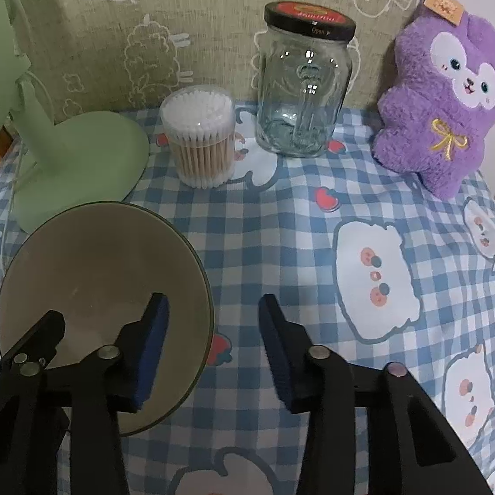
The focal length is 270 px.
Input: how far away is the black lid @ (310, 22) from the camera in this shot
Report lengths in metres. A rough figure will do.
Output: 0.13 m
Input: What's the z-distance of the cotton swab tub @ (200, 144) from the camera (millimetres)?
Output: 188 mm
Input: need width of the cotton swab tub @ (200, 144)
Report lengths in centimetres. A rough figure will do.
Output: 5 cm
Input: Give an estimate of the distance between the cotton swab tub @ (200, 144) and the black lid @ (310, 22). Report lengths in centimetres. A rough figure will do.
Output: 12 cm
